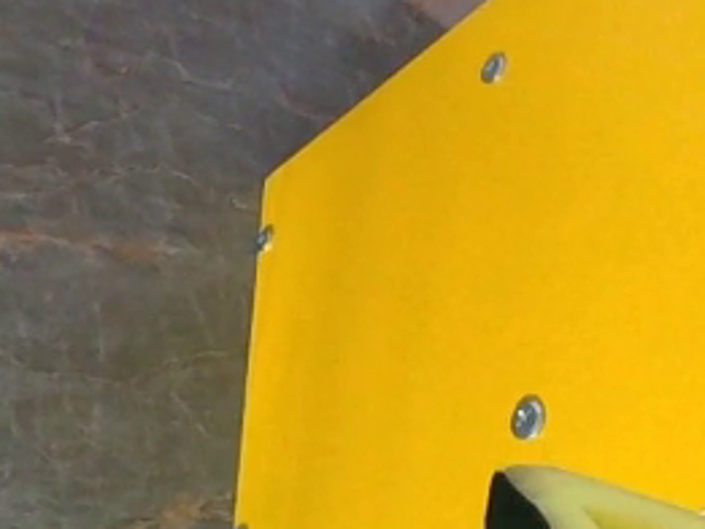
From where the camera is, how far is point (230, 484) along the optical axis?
39.3 centimetres

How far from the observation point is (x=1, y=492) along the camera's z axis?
13.04 inches

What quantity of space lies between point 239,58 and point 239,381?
0.545 ft

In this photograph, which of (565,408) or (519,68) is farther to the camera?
(519,68)

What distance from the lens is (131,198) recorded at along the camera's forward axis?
41.7 centimetres

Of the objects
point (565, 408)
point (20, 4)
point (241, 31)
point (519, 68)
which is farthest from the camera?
point (241, 31)

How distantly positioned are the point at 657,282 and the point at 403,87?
160 millimetres

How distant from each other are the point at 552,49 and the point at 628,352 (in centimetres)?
11.3

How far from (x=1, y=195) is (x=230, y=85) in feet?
0.47

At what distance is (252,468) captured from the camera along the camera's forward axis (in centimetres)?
38.9

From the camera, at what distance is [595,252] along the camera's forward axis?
295 mm

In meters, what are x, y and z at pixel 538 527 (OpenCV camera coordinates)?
(0.014, 0.019, 0.085)

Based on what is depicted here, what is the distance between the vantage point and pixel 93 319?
1.251 ft

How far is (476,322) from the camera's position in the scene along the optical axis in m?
0.32

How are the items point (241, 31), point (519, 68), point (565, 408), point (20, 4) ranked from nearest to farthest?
point (565, 408)
point (519, 68)
point (20, 4)
point (241, 31)

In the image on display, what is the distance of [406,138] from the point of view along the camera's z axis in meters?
0.39

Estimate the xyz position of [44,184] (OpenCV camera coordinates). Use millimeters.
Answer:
(-116, -30, 391)

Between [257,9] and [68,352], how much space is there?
228 millimetres

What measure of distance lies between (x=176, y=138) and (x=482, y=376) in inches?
7.63

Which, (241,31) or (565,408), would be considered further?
(241,31)

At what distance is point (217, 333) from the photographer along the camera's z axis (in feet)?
1.37

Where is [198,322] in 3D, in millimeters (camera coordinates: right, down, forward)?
(-60, 22, 414)
